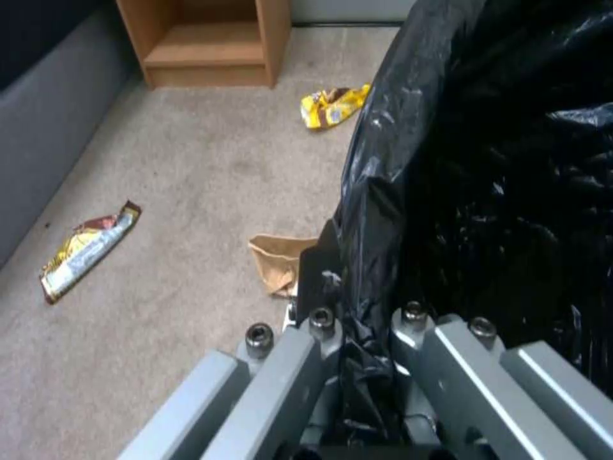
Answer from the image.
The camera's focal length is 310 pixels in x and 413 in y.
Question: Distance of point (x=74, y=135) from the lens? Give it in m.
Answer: Somewhere near 0.760 m.

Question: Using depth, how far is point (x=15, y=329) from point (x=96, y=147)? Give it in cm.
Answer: Approximately 39.3 cm.

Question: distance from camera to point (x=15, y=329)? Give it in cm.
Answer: I'd say 54.7 cm.

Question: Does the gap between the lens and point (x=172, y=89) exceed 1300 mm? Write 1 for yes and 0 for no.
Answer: 0

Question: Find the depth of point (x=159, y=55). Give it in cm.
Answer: That's 90.7 cm.

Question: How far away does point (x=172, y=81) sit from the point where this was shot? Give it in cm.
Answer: Depth: 92.6 cm.

